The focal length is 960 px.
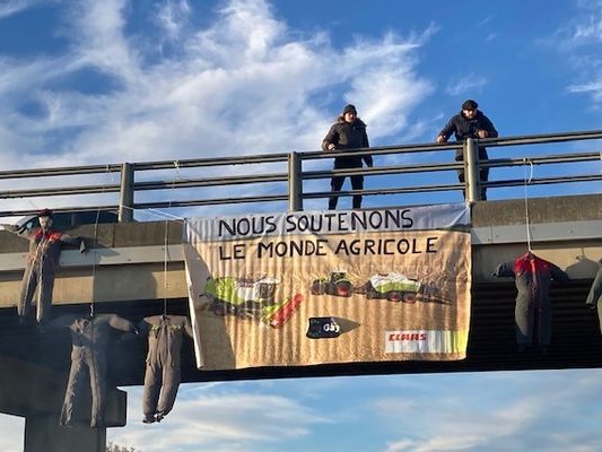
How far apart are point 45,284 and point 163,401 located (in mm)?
2268

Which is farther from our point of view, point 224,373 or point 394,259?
point 224,373

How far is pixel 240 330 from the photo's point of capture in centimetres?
1271

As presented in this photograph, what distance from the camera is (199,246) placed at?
42.5 ft

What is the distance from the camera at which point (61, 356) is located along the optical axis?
17.9m

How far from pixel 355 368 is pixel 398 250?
619 centimetres

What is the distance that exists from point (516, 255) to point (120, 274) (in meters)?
5.34

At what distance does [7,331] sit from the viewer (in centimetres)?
1580

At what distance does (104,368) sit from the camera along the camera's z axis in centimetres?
1310

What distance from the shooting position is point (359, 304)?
12.4 meters

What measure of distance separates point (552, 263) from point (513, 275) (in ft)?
1.75

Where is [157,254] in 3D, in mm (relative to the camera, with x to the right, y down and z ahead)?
(-1944, 390, 13059)

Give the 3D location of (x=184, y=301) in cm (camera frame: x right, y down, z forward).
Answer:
(-161, 104, 1334)

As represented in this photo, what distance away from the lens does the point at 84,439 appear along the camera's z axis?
19.2m

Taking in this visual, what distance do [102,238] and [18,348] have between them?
490 cm

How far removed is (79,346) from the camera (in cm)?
1317

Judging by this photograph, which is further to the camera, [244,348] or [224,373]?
[224,373]

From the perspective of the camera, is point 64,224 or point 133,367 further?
point 133,367

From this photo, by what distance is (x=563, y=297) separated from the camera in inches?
533

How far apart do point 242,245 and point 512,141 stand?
12.8 feet

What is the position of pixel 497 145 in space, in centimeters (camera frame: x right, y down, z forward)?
(266, -109, 1300)
